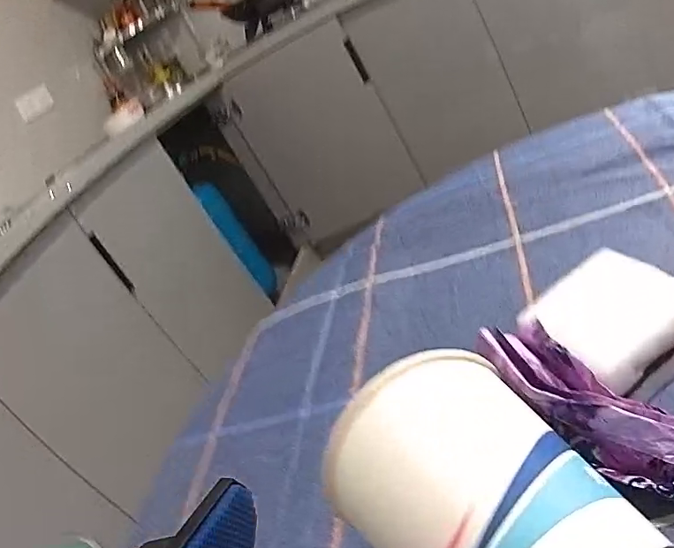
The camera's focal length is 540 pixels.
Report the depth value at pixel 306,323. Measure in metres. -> Pixel 306,323 sits about 0.34 metres away.
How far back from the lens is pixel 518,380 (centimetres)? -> 16 centimetres or so.
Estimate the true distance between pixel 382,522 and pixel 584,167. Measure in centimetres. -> Estimated: 27 centimetres.
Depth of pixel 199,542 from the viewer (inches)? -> Around 3 inches.
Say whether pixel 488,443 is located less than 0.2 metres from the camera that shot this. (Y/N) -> Y.
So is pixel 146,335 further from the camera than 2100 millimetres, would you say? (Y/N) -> N.
